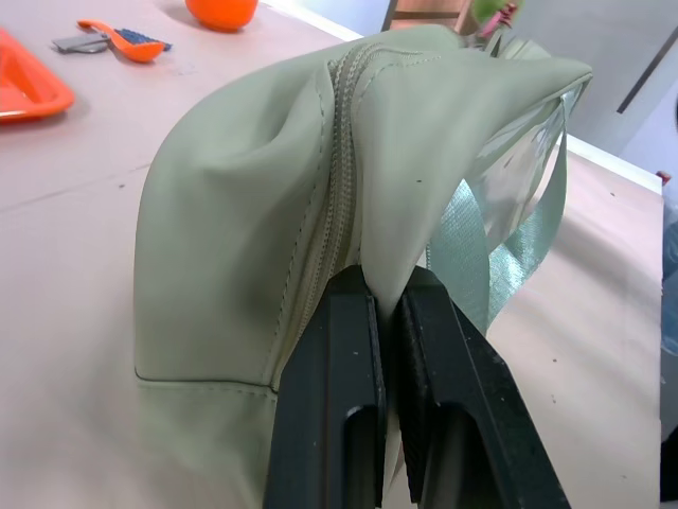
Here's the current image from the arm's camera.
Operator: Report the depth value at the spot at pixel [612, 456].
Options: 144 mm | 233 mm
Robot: 233 mm
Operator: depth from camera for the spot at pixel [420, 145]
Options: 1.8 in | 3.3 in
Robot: 3.3 in
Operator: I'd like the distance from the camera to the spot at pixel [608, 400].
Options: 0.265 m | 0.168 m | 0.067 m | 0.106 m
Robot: 0.265 m
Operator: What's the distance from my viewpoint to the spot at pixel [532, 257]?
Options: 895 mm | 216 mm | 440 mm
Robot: 216 mm
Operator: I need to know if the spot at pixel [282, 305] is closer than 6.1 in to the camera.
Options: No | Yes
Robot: Yes
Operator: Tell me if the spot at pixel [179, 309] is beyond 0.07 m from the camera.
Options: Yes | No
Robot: Yes
